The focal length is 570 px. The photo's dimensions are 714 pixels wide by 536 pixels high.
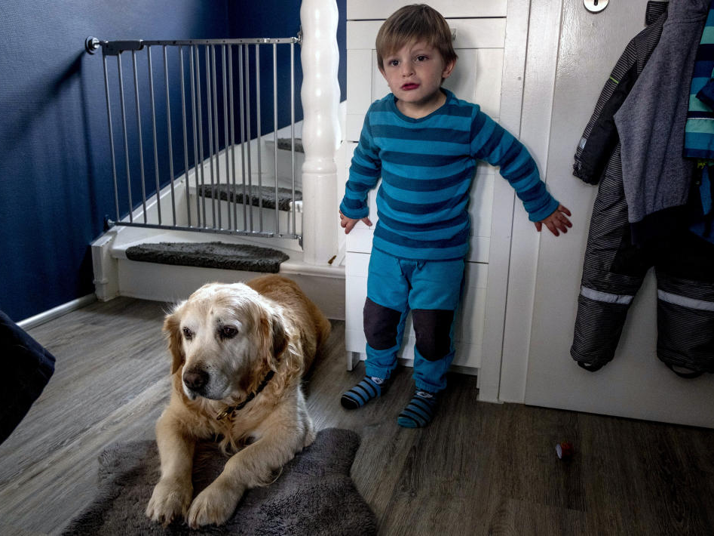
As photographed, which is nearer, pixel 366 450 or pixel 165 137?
pixel 366 450

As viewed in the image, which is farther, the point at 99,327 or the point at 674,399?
the point at 99,327

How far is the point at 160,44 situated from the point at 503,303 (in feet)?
6.84

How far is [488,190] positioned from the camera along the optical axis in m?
1.74

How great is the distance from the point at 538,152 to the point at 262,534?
4.02 feet

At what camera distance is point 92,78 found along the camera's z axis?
8.84 ft

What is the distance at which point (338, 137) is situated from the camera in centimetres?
258

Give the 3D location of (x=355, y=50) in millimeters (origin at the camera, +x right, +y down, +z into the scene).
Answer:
(-5, -663, 1739)

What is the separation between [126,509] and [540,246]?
4.23 ft

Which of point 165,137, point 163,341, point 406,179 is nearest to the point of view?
point 406,179

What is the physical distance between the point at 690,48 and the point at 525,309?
0.81 m

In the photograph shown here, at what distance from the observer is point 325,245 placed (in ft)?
8.49

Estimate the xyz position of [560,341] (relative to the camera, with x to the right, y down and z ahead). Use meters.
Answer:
(0.62, 0.22, 1.73)

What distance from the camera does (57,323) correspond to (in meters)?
2.48

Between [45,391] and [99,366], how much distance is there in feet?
0.74

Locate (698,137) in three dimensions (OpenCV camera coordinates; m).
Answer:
(0.80, -0.30, 1.33)

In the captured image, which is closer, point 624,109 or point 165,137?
point 624,109

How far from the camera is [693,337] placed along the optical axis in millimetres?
1481

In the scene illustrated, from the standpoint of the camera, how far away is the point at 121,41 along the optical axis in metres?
2.64

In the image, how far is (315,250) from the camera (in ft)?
8.52

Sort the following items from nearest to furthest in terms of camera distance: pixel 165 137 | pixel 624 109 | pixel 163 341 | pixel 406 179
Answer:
pixel 624 109, pixel 406 179, pixel 163 341, pixel 165 137

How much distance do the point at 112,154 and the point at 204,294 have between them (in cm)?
169

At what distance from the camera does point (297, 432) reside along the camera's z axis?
1504mm
